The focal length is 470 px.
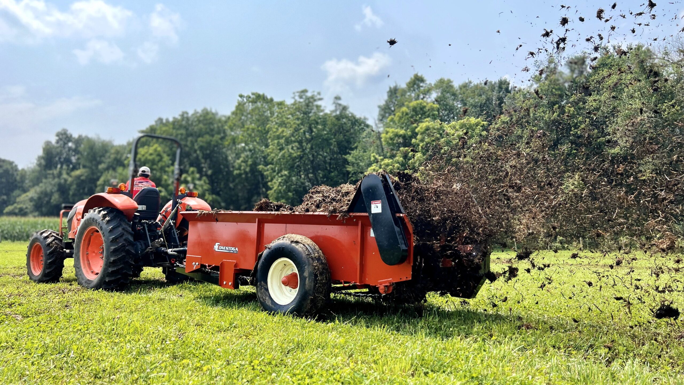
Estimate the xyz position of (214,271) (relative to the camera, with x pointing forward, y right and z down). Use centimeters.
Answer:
(698, -188, 116)

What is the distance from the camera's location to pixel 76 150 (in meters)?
73.7

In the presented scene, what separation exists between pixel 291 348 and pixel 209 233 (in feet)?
10.6

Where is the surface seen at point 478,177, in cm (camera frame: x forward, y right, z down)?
(692, 199, -22)

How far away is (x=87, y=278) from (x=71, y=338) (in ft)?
12.8

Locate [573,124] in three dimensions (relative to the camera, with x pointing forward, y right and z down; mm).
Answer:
(7957, 3883, -1140)

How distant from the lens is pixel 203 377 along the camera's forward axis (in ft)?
11.6

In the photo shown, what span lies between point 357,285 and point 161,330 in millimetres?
2204

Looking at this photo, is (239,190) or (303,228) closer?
(303,228)

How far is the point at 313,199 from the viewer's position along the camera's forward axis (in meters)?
6.43

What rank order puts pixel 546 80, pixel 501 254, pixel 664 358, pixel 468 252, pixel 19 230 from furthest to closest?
1. pixel 19 230
2. pixel 546 80
3. pixel 501 254
4. pixel 468 252
5. pixel 664 358

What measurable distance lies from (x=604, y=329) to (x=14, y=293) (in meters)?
8.25

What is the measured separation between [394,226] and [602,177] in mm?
3774

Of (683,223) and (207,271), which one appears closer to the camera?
(683,223)

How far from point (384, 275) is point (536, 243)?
8.40 ft

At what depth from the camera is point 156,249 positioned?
7.86 m

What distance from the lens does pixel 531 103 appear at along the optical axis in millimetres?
8383

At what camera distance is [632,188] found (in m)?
6.65

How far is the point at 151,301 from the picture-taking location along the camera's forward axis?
6.54 meters

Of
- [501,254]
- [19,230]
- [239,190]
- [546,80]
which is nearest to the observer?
[501,254]

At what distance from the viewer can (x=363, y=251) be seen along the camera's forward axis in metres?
5.36

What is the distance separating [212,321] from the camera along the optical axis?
5258mm

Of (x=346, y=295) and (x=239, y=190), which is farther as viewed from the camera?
(x=239, y=190)
